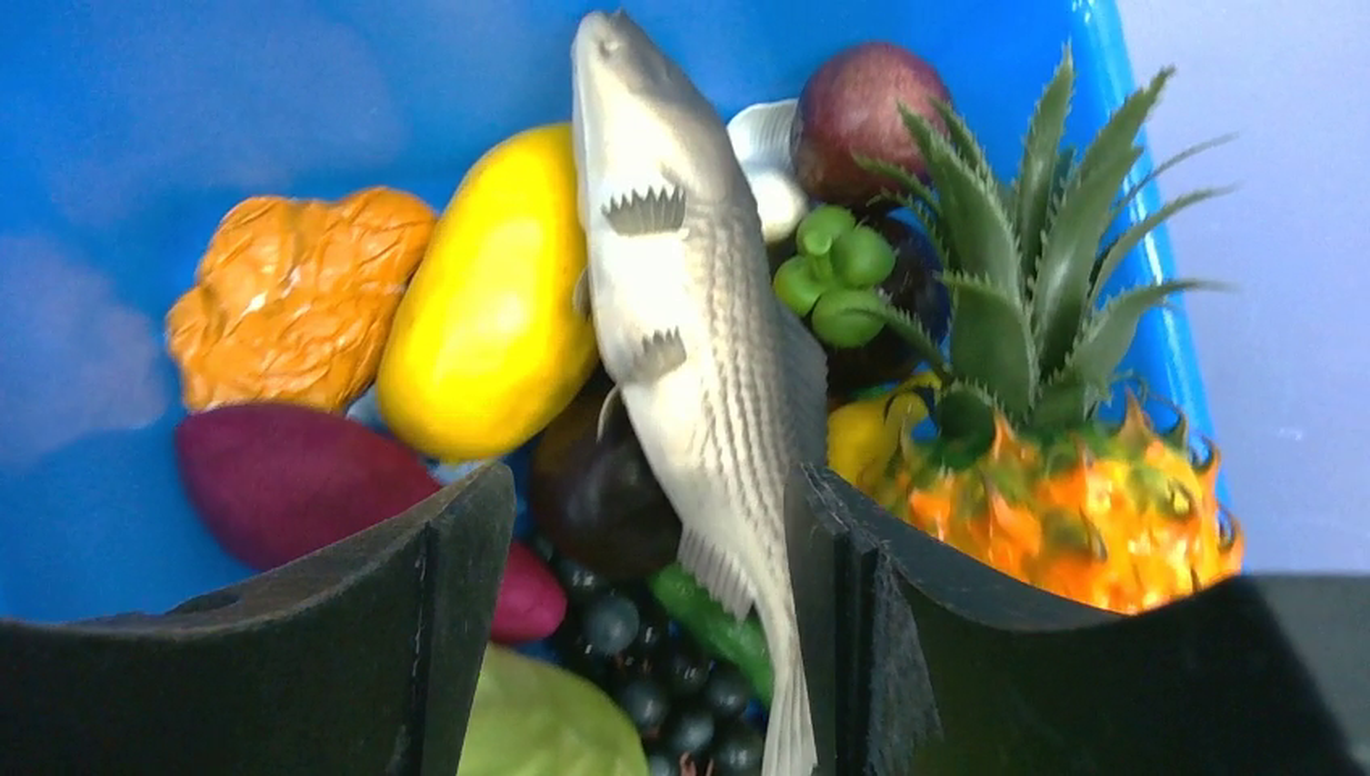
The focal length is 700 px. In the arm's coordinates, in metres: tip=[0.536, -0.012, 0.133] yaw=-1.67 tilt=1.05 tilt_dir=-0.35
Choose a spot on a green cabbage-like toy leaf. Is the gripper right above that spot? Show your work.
Green cabbage-like toy leaf: pixel (550, 728)
Spot straight below the gripper: (568, 478)
Error right in the image: about -0.012 m
Error up in the image: about -0.061 m
Image right, in the arm's axes = (cos(yaw), sin(yaw)) = (cos(-1.67), sin(-1.67)) = (-0.099, -0.995)
Image up, in the arm's axes = (-sin(yaw), cos(yaw)) = (0.995, -0.099)
Move = error right * image right + error up * image up = -0.012 * (-0.099, -0.995) + (-0.061) * (0.995, -0.099) = (-0.060, 0.018) m
New position = tip + move = (0.536, -0.012) + (-0.060, 0.018) = (0.476, 0.006) m
Length of the move = sqrt((-0.060)^2 + 0.018^2) = 0.063 m
Lined up (within 0.02 m)? 0.063 >= 0.02, so no
